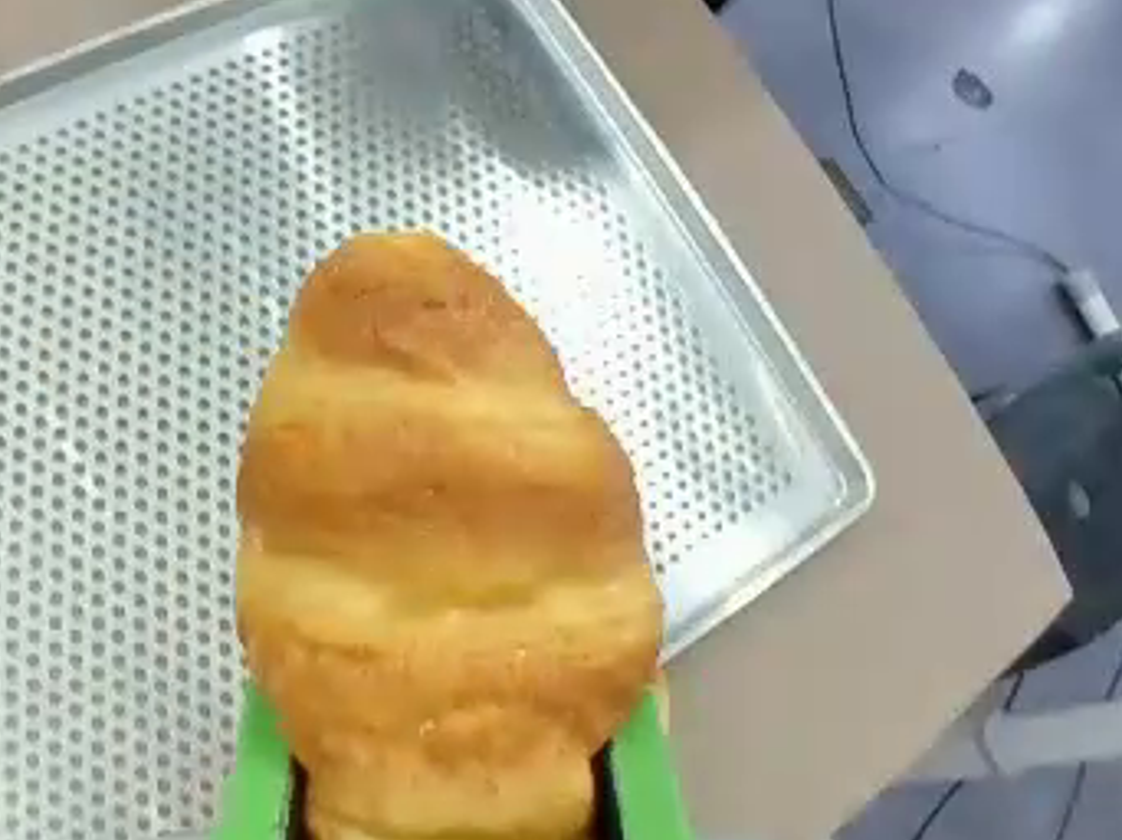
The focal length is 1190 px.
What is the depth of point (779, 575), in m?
0.44
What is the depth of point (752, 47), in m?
1.75
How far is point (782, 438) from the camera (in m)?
0.47
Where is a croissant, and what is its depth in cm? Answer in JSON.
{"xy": [451, 611], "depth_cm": 12.3}
